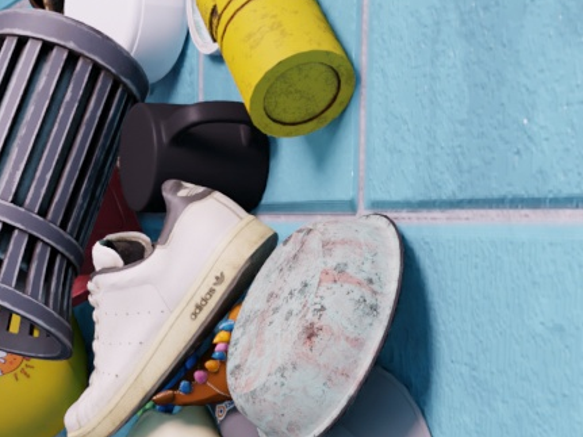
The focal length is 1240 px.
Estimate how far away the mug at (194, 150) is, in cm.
88.8
